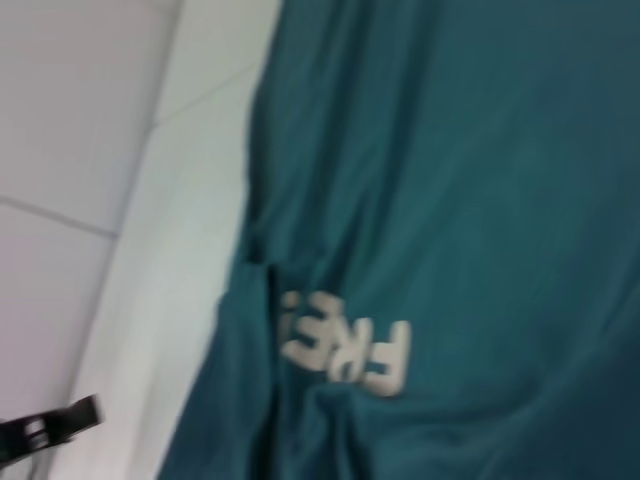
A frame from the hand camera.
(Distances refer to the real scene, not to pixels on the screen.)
Question: Judging from the image, how far is the spot at pixel (x=510, y=445) from the spot at pixel (x=273, y=232)? Reply in plain English.
Answer: 29.7 centimeters

Question: Quick check: how far is the spot at pixel (x=612, y=172) from the spot at pixel (x=46, y=121)? Reply in plain English.
Answer: I get 83.2 centimeters.

Question: How far is the spot at pixel (x=477, y=62) located from the spot at pixel (x=159, y=59)? Reply in plain English.
Answer: My estimate is 74.4 centimeters.

Question: Is it the spot at pixel (x=612, y=172) or the spot at pixel (x=46, y=121) that's closer to the camera? Reply in plain English.
Answer: Pretty sure it's the spot at pixel (x=612, y=172).

Question: How far is the spot at pixel (x=273, y=232) from me, looking through this camera? Reply in plain English.
Answer: It's about 52.5 centimeters away.

